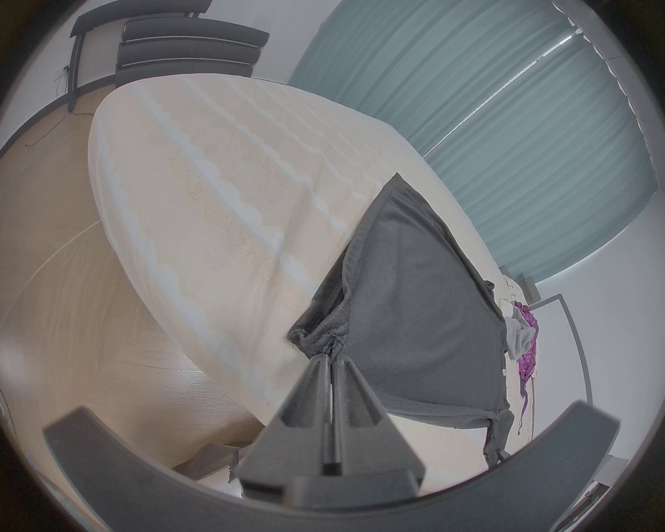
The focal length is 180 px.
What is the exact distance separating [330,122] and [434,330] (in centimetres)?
45.7

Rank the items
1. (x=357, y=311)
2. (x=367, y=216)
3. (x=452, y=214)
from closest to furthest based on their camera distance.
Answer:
(x=357, y=311) → (x=367, y=216) → (x=452, y=214)

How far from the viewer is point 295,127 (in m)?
0.24

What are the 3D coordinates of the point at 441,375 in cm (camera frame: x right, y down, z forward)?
(13.1, 13.2, 17.4)

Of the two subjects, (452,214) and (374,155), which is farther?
(452,214)

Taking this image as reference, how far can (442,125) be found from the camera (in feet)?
3.56

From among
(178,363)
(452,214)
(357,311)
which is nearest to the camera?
(357,311)

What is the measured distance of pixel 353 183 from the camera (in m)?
0.25

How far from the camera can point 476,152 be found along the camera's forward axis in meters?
1.06

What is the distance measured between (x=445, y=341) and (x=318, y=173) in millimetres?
270

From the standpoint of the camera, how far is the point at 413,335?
0.576 ft

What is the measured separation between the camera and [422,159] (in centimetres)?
94.0

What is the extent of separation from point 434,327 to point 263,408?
0.672 ft

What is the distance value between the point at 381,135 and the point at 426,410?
2.602ft

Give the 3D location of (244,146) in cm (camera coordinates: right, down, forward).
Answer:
(-9.4, -12.7, 15.8)

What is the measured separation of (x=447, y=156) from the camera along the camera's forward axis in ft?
3.97

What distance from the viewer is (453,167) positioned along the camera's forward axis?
123.0cm

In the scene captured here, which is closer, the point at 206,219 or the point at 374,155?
the point at 206,219

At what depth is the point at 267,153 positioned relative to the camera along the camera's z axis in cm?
17.3

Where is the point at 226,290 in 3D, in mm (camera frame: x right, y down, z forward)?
(-68, 15, 104)

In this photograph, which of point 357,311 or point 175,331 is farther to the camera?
point 357,311

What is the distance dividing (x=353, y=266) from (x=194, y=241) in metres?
0.13

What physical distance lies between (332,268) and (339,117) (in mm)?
483
